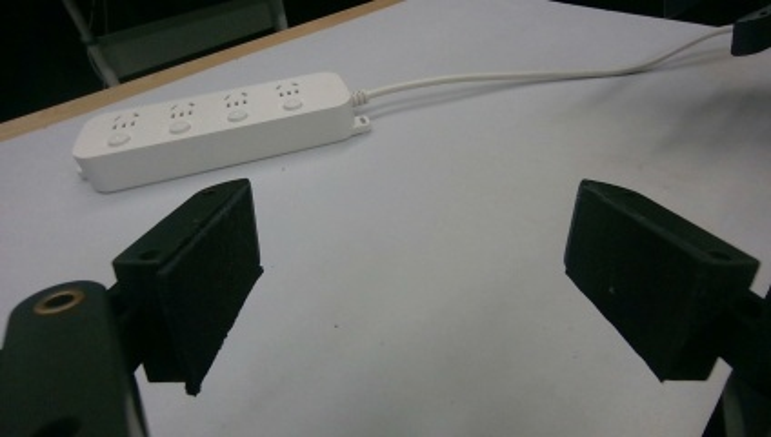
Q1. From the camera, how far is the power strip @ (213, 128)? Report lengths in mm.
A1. Approx. 289 mm

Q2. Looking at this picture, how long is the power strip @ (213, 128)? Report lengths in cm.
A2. Approx. 19.5 cm

